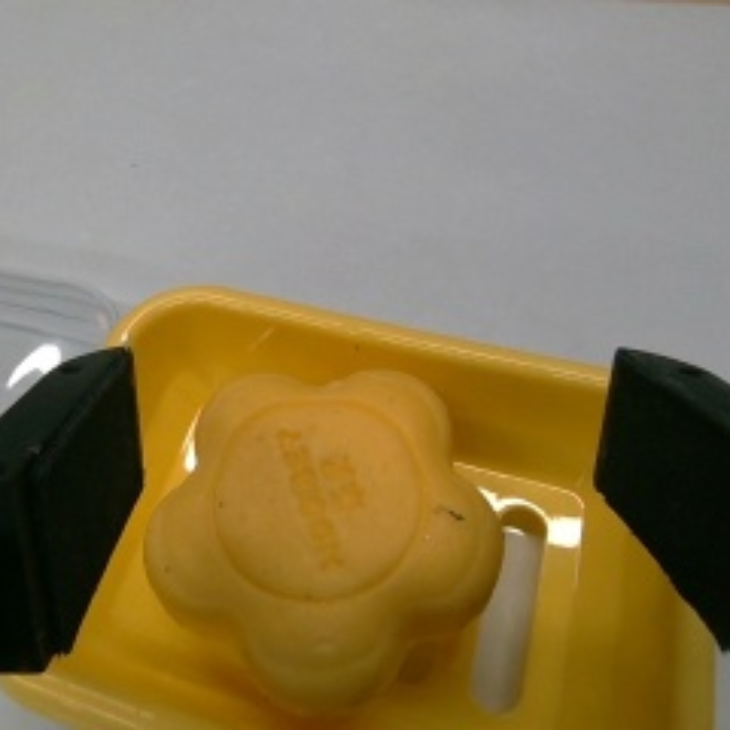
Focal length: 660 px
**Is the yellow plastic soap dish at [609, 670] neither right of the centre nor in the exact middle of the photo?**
no

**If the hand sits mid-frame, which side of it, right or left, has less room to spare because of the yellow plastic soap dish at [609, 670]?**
right

